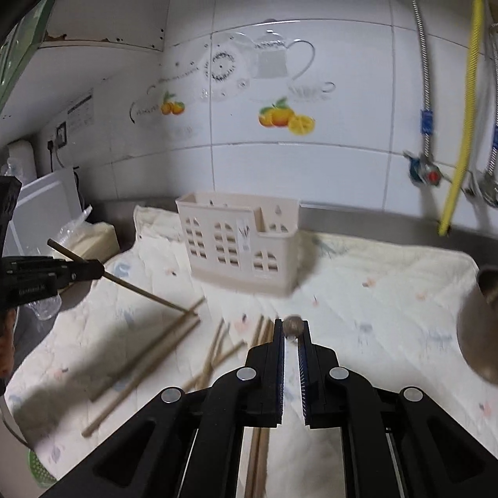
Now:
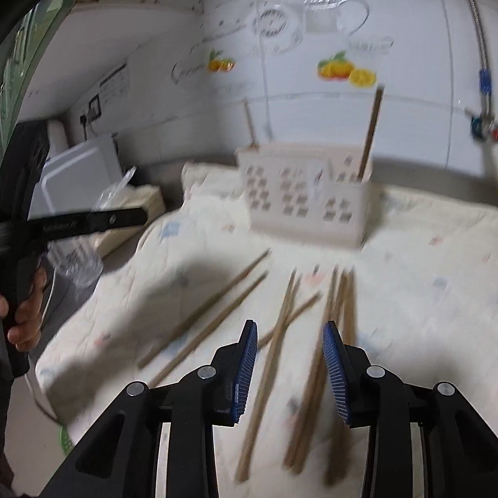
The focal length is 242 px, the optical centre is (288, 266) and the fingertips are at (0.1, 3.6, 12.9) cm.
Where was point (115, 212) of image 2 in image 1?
[76, 267]
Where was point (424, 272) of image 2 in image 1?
[353, 315]
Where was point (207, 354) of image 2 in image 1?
[147, 391]
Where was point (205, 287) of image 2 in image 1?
[148, 329]
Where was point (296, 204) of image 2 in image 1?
[228, 254]
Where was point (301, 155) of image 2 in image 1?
[232, 208]
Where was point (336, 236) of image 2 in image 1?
[266, 284]
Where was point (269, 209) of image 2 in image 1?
[205, 258]
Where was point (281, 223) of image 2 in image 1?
[217, 271]
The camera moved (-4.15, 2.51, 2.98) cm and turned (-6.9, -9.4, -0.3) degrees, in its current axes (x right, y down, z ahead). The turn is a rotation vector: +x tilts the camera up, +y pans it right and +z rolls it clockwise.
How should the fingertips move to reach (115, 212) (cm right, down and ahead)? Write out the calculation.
Same point in image 1: (76, 267)
Lens distortion: too large to triangulate
Depth ≈ 16.3 cm
Right of the camera ≈ -14.6 cm
Down from the camera ≈ -4.6 cm
Offset = (right, down, depth) − fingertips = (-14.6, -4.6, 16.3) − (0.1, 3.6, 12.9) = (-14.7, -8.2, 3.4) cm
Between the fingers? no
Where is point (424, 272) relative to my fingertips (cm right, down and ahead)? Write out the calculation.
Same point in image 1: (353, 315)
Lens distortion: too large to triangulate
Depth ≈ 29.4 cm
Right of the camera ≈ 18.7 cm
Down from the camera ≈ 0.8 cm
Offset = (right, down, depth) − fingertips = (18.7, 0.8, 29.4) − (0.1, 3.6, 12.9) = (18.6, -2.8, 16.5) cm
Between the fingers? no
